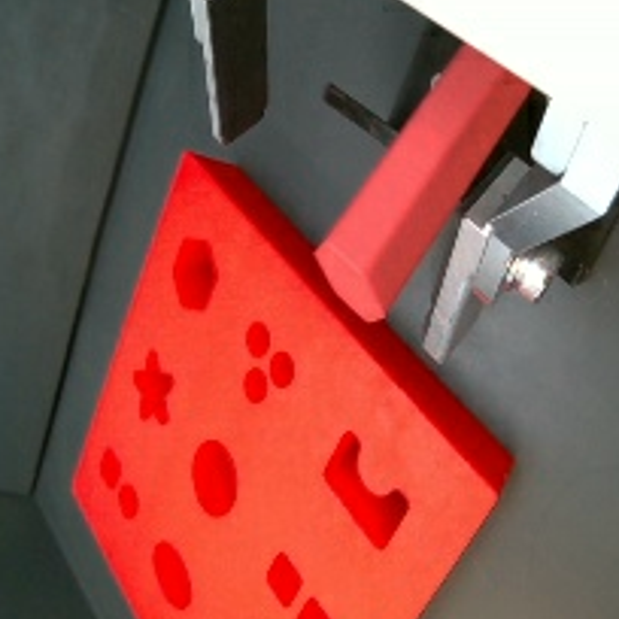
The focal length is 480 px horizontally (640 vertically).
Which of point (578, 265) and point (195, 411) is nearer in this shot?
point (578, 265)

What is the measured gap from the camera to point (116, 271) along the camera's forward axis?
1.355ft

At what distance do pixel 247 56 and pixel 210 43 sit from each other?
0.012 meters

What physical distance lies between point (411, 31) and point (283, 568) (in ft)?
0.805

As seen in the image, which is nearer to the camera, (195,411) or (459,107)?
(459,107)

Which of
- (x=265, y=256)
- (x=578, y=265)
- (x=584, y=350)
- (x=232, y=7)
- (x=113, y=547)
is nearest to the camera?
(x=232, y=7)

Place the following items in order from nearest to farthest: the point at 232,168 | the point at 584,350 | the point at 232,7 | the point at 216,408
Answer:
the point at 232,7
the point at 584,350
the point at 216,408
the point at 232,168

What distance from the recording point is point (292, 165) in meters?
0.314

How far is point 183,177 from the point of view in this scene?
0.298 m

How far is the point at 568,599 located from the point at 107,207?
398 millimetres

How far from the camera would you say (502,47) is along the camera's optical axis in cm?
7.3

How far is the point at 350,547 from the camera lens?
244 millimetres

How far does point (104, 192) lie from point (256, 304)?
0.692ft

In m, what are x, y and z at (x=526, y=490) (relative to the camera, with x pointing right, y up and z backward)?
(0.112, -0.070, -0.246)

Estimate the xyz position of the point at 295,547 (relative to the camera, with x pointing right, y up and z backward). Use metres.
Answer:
(-0.008, -0.099, -0.262)

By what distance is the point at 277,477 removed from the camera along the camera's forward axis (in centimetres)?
26.7

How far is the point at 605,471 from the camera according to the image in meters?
0.228

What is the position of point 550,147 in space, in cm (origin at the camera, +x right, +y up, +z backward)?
(4.8, 2.4, -9.4)

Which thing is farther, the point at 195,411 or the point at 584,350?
the point at 195,411

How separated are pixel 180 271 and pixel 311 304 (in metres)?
0.103

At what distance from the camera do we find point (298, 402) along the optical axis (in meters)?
0.258

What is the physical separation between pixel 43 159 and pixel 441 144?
344 millimetres

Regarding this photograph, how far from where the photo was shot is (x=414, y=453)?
0.225 meters
